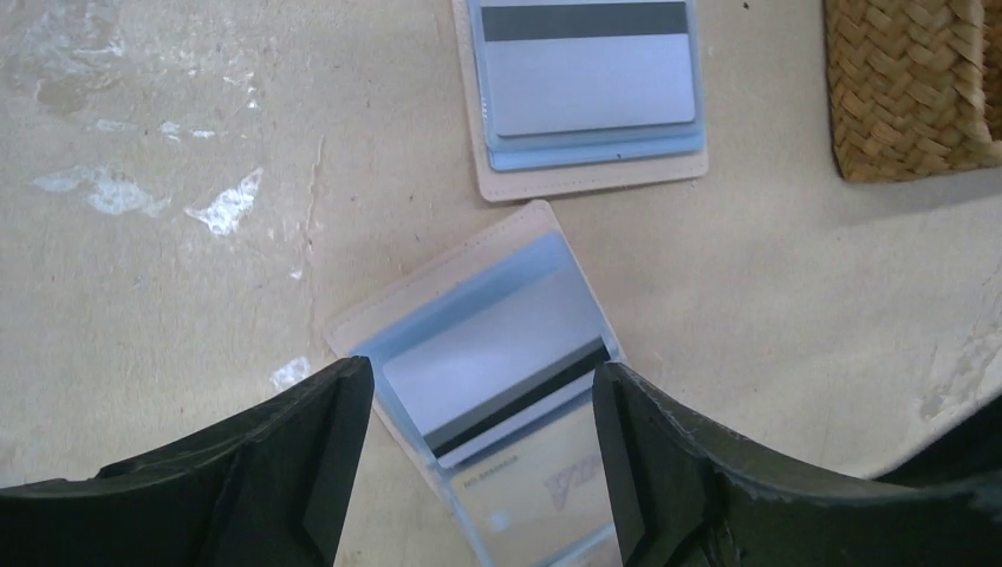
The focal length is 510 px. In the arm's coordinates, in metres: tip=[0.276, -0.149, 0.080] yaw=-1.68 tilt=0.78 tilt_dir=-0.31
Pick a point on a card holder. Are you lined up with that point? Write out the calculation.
Card holder: at (485, 336)
Going straight down, the gripper lands at: (460, 335)
Offset right in the picture ≈ 0.010 m
Offset up in the picture ≈ -0.001 m
Picture right, in the arm's axes = (cos(yaw), sin(yaw)) = (cos(-1.68), sin(-1.68)) = (-0.109, -0.994)
Picture up, in the arm's axes = (-sin(yaw), cos(yaw)) = (0.994, -0.109)
Move = offset right × picture right + offset up × picture up = 0.010 × (-0.109, -0.994) + (-0.001) × (0.994, -0.109) = (-0.002, -0.010) m
New position = tip + move = (0.276, -0.149) + (-0.002, -0.010) = (0.274, -0.159) m
Length of the move = √((-0.002)² + (-0.010)²) = 0.010 m
Lined up (within 0.02 m)? 0.010 < 0.02, so yes
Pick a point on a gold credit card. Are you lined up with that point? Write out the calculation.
Gold credit card: at (531, 493)
Going straight down, the gripper lands at: (460, 335)
Offset right in the picture ≈ 0.032 m
Offset up in the picture ≈ -0.071 m
Picture right, in the arm's axes = (cos(yaw), sin(yaw)) = (cos(-1.68), sin(-1.68)) = (-0.109, -0.994)
Picture up, in the arm's axes = (-sin(yaw), cos(yaw)) = (0.994, -0.109)
Move = offset right × picture right + offset up × picture up = 0.032 × (-0.109, -0.994) + (-0.071) × (0.994, -0.109) = (-0.074, -0.024) m
New position = tip + move = (0.276, -0.149) + (-0.074, -0.024) = (0.202, -0.173) m
Length of the move = √((-0.074)² + (-0.024)²) = 0.078 m
Lined up (within 0.02 m)? 0.078 ≥ 0.02, so no
